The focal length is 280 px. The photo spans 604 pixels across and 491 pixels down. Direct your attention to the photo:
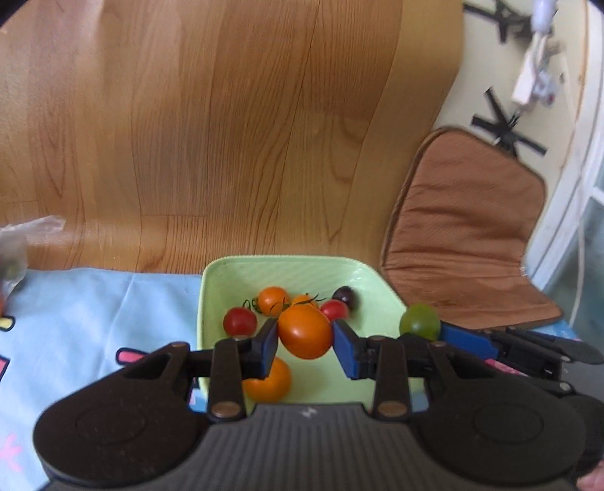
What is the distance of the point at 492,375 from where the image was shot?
6.7 centimetres

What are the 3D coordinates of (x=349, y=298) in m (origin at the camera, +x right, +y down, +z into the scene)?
(0.036, 0.034, 0.245)

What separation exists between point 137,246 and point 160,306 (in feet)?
0.291

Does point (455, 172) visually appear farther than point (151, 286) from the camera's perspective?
Yes

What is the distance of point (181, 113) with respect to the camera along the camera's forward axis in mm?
202

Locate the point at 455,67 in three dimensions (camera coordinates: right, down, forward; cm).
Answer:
(14.6, -19.1, 20.5)

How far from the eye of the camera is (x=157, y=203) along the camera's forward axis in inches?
10.10

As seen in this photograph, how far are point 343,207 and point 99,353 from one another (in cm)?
27.7

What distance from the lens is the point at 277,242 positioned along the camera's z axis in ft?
1.041

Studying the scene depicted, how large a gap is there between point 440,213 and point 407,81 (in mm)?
170

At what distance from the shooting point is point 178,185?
25.0cm

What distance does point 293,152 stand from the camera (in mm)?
258

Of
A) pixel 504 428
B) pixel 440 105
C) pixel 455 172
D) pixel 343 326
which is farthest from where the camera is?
pixel 455 172

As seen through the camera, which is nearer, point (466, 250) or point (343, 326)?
point (343, 326)

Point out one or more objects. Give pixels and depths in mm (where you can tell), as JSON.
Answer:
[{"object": "light green bowl", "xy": [287, 270], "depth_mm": 247}, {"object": "brown cushion", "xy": [464, 234], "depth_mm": 351}, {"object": "orange fruit", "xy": [269, 380]}, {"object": "wooden board", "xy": [227, 132], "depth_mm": 229}, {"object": "orange tomato", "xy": [304, 331], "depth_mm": 126}, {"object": "blue cartoon cloth", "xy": [94, 314], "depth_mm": 189}]

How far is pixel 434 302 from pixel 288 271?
0.164 m

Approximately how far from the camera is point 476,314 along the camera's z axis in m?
0.276

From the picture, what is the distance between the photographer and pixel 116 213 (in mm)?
250
